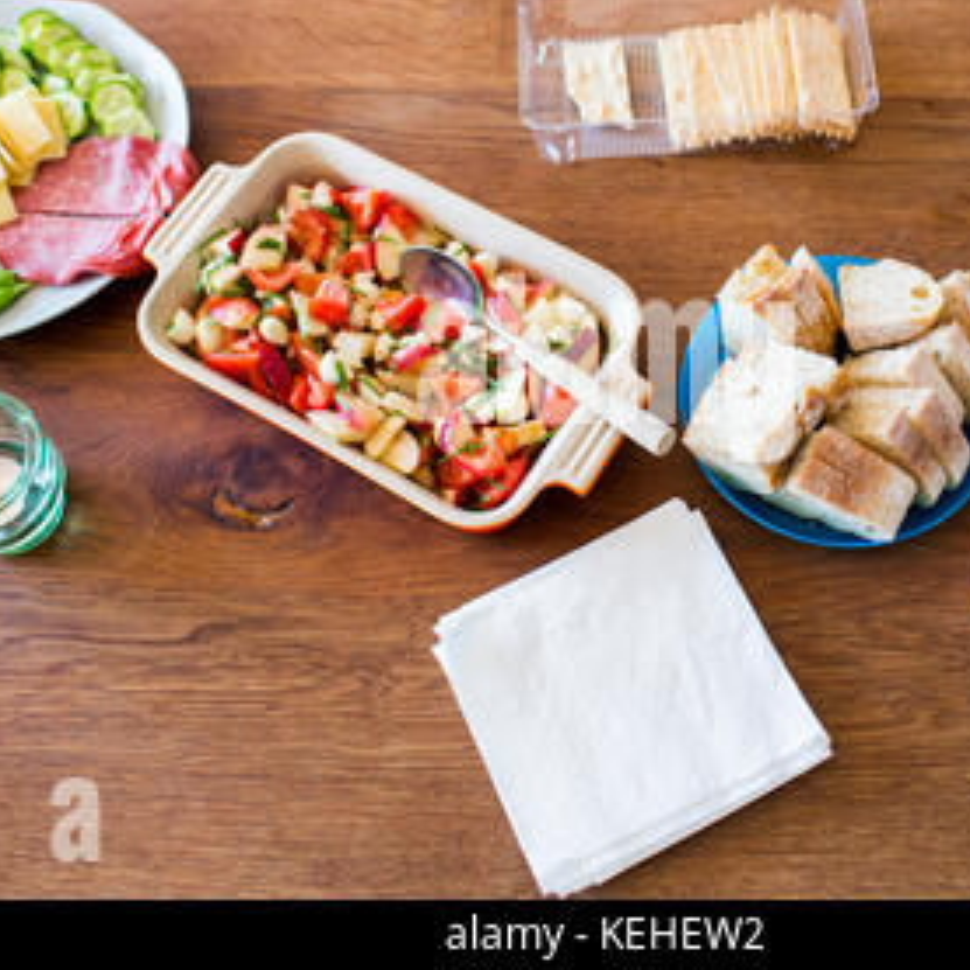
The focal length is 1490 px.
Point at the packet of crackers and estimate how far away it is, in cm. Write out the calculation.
Position in the image: (695, 68)
Endpoints: (520, 75), (870, 57)
Apparent size = √((870 - 520)² + (75 - 57)²) = 350 px
Physical size ≈ 22.7 cm
Depth = focal length · physical size / apparent size = 1490 · 22.7 / 350 = 96.6 cm
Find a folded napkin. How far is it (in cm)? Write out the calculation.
Position in the image: (625, 698)
Endpoints: (509, 821), (737, 579)
Apparent size = √((737 - 509)² + (821 - 579)²) = 332 px
Physical size ≈ 18.0 cm
Depth = focal length · physical size / apparent size = 1490 · 18.0 / 332 = 80.8 cm
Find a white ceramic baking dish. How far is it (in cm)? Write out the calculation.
Position in the image: (453, 218)
Endpoints: (176, 211), (642, 400)
Apparent size = √((642 - 176)² + (400 - 211)²) = 503 px
Physical size ≈ 29.7 cm
Depth = focal length · physical size / apparent size = 1490 · 29.7 / 503 = 88.0 cm
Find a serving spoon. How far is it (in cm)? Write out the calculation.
Position in the image: (530, 355)
Endpoints: (404, 250), (667, 449)
Apparent size = √((667 - 404)² + (449 - 250)²) = 330 px
Physical size ≈ 19.2 cm
Depth = focal length · physical size / apparent size = 1490 · 19.2 / 330 = 86.7 cm
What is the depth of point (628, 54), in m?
0.986
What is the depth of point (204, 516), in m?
0.873
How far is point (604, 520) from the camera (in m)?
0.861
